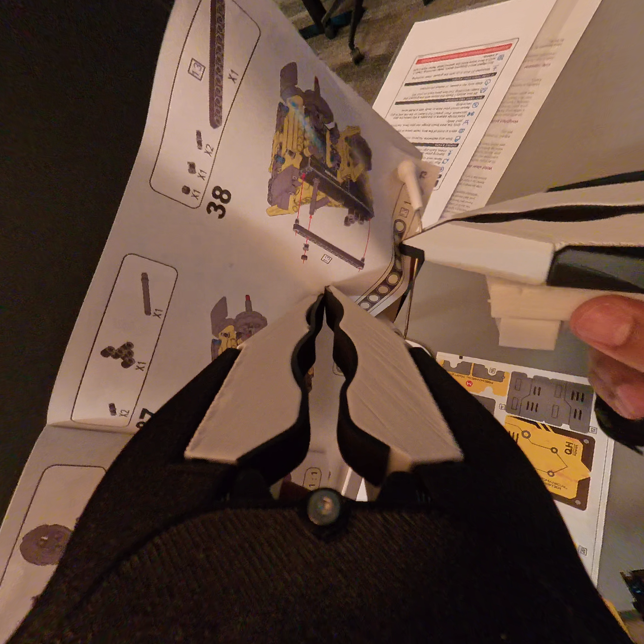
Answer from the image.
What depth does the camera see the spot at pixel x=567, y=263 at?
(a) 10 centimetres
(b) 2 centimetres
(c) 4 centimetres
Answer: (a) 10 centimetres
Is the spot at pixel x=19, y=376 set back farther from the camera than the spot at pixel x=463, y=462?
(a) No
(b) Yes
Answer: (b) Yes
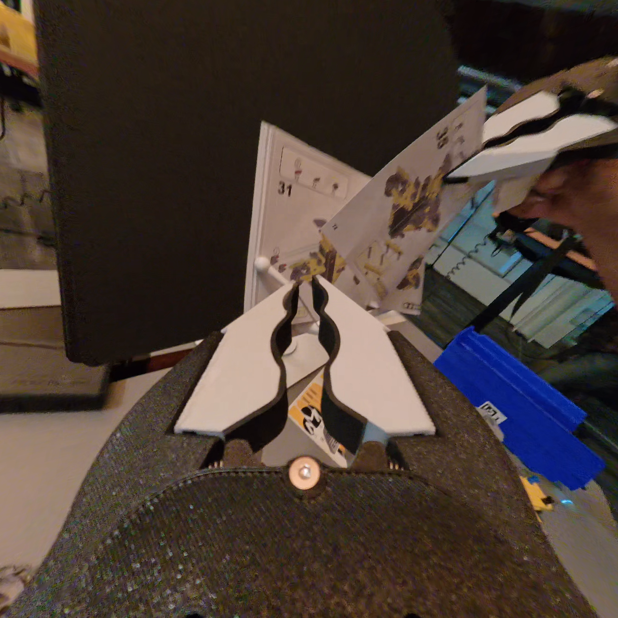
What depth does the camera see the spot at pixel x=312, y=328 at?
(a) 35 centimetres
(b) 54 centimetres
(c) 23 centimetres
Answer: (c) 23 centimetres
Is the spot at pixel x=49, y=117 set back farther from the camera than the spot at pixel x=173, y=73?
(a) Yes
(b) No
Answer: (b) No
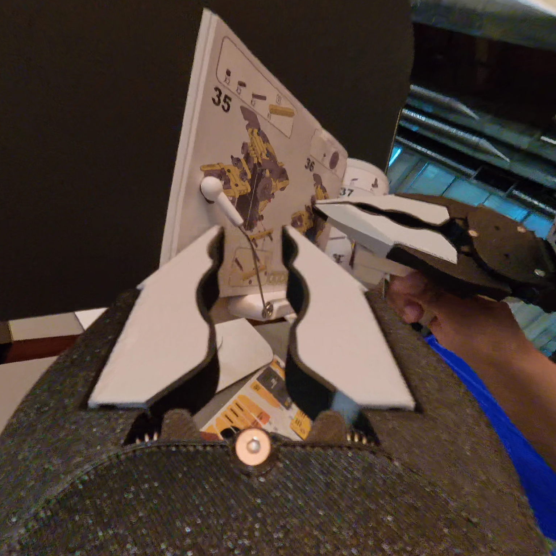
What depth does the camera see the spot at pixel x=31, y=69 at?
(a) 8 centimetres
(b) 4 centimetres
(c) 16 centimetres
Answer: (a) 8 centimetres
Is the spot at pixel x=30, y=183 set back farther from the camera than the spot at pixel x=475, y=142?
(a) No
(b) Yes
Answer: (a) No
